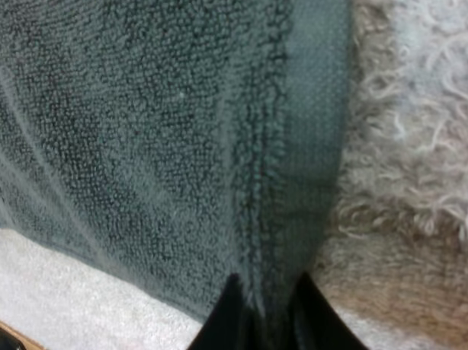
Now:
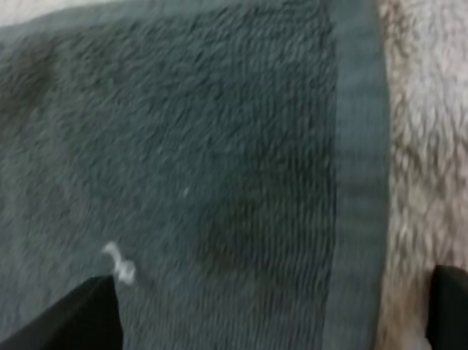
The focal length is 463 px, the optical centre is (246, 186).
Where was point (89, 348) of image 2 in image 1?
on the gripper
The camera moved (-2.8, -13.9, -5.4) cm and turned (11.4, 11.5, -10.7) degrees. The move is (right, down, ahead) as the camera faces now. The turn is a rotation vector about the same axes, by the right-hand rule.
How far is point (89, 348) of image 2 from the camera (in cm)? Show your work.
Match in image 1: it moves with the camera, so can't triangulate
Depth ≈ 9.0 cm
